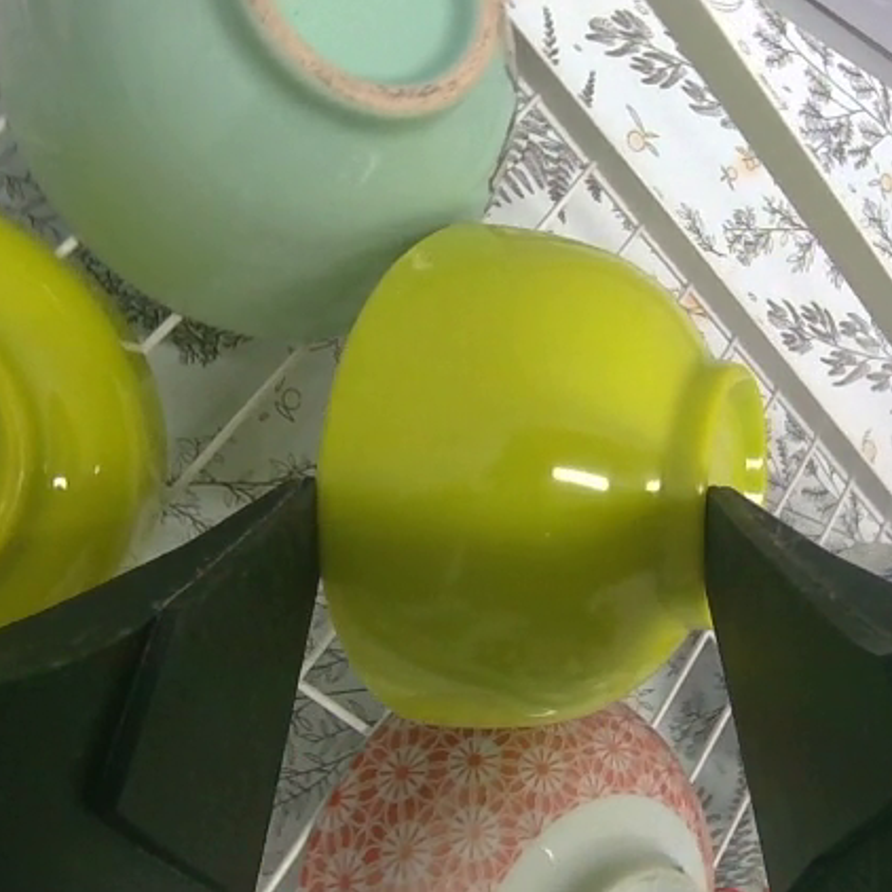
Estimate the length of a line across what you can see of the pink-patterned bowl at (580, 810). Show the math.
Actual size ≈ 9.3 cm
Edge pixels: (326, 805), (698, 805)
Apparent size = 698 - 326 = 372 px
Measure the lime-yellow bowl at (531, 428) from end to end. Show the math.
Actual size ≈ 8.9 cm
Edge pixels: (492, 726), (584, 247)
Apparent size = sqrt((584 - 492)^2 + (726 - 247)^2) = 488 px
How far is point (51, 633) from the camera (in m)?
0.082
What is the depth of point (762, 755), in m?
0.113
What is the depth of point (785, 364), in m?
0.336
